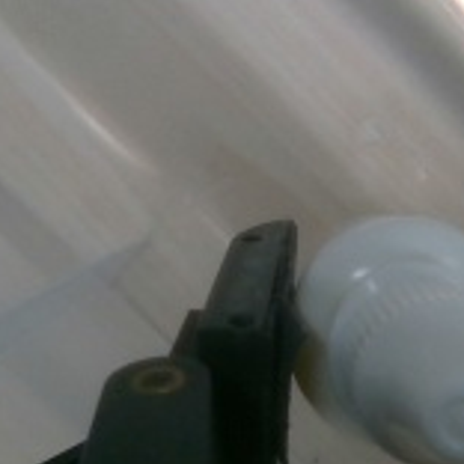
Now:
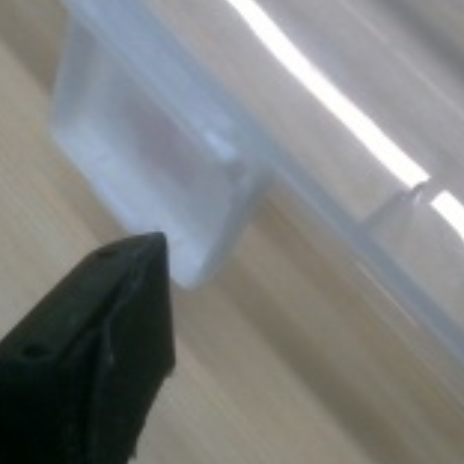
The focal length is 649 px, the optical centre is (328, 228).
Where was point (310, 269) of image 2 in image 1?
[42, 255]
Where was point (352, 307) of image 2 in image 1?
[108, 308]
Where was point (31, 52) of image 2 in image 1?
out of view
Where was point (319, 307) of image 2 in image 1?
[63, 309]
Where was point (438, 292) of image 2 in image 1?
hidden
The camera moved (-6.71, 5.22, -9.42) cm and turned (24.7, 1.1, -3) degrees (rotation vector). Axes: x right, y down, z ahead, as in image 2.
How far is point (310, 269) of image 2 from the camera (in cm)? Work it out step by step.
Same point in image 1: (42, 255)
Lens distortion: small
Without the rotation = (42, 255) rotated by (-24.7, -1.1, 3) degrees = (-17, 543)
Parallax in x = -17 − 310 = -327 px
Pixels from centre = -17 − 328 = -345 px
Depth = (focal length × move right − pixels from centre × move ahead) / parallax = (649 × (-6.71) − (-345) × (-9.42)) / (-327) = (-4354.79 − 3249.9) / (-327) = -7604.69 / (-327) = 23.3 cm
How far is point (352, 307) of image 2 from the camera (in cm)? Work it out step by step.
Same point in image 1: (108, 308)
Lens distortion: small
Without the rotation = (108, 308) rotated by (-24.7, -1.1, 3) degrees = (44, 616)
Parallax in y = 616 − 307 = 309 px
Pixels from centre = 616 − 228 = 388 px
Depth = (focal length × move down − pixels from centre × move ahead) / parallax = (649 × 5.22 − 388 × (-9.42)) / 309 = (3387.78 − (-3654.96)) / 309 = 7042.74 / 309 = 22.8 cm
